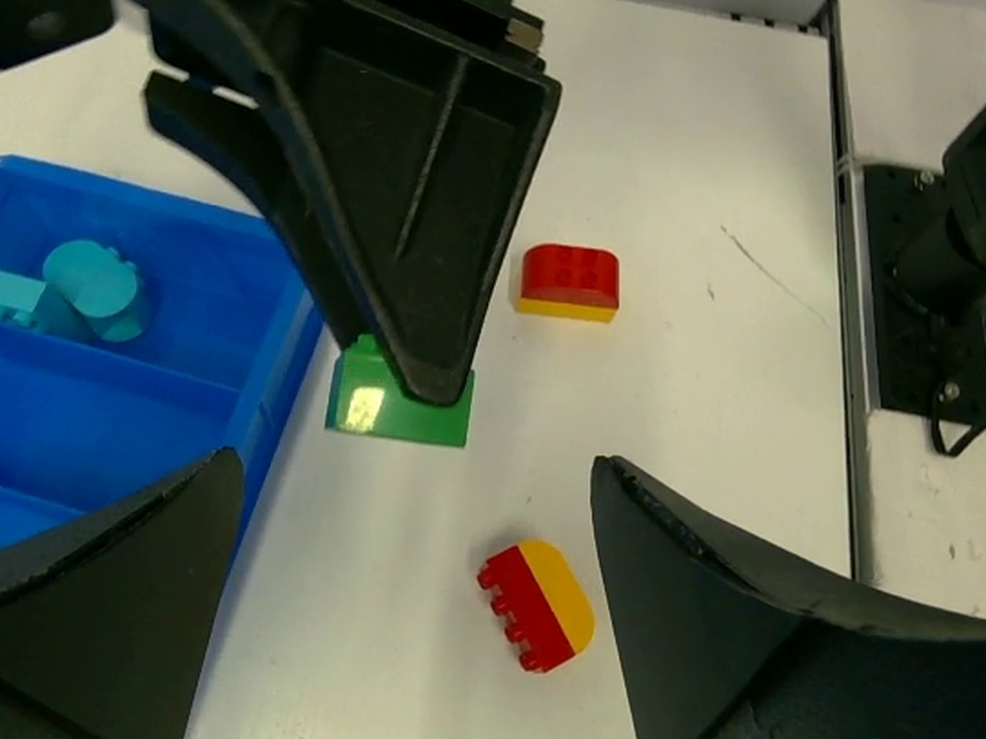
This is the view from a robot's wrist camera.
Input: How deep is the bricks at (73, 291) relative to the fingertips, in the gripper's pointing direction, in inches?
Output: 8.8in.
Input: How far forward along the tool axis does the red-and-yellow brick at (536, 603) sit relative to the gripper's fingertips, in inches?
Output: 2.6in.
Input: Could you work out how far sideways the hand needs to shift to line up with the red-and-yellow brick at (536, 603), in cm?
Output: Right by 5.4cm.
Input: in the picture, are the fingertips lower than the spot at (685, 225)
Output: Yes.
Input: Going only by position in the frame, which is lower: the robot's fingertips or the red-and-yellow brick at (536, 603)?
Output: The red-and-yellow brick at (536, 603).
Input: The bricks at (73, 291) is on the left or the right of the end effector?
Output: Left.
